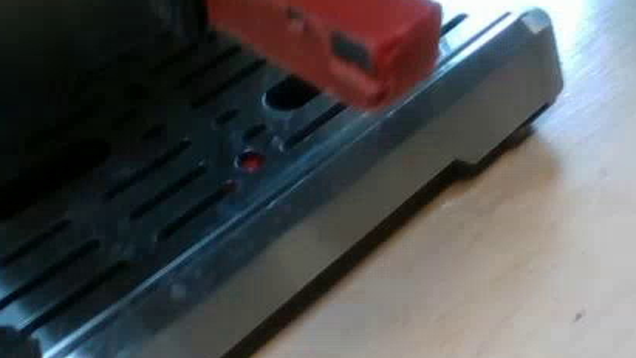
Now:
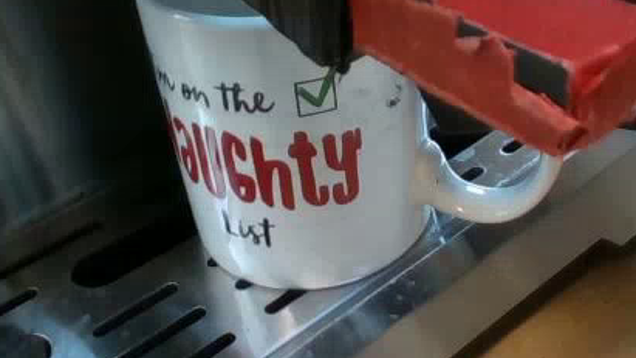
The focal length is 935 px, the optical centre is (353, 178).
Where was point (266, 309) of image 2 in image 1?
[158, 235]
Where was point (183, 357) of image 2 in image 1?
[82, 280]
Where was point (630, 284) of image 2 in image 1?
[485, 194]
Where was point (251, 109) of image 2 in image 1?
moved
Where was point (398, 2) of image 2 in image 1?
out of view
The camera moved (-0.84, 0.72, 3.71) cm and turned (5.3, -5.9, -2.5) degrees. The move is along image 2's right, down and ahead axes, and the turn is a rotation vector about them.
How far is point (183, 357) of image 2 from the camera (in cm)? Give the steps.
Same point in image 1: (82, 280)
Lens distortion: small
Without the rotation = (82, 280) rotated by (-5.3, 5.9, 2.5) degrees = (175, 355)
Parallax in x = 175 - 183 = -8 px, too small to triangulate
Depth ~ 27.7 cm
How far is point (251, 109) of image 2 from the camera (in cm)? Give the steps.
Same point in image 1: it moved, so can't triangulate
Depth ~ 24.9 cm
